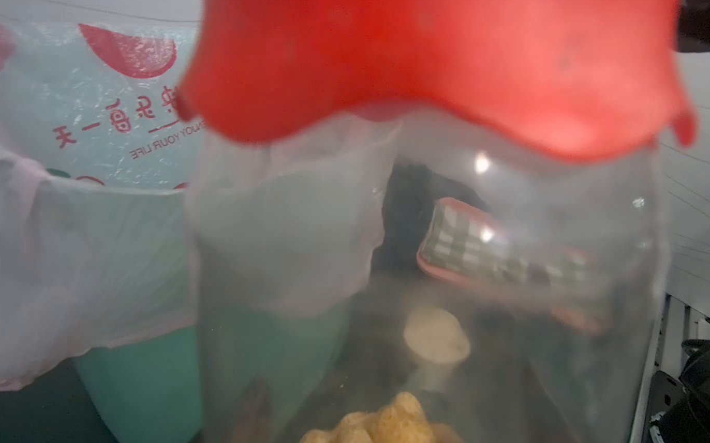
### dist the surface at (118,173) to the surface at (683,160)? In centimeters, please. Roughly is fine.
Approx. 71 centimeters

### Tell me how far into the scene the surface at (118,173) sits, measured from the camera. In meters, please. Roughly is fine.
Approx. 0.28 meters

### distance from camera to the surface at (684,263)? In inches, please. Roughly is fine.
Approx. 21 inches

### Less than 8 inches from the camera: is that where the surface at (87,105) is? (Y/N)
N

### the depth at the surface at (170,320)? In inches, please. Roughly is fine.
Approx. 6 inches

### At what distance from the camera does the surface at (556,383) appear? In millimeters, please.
Approx. 345 millimeters

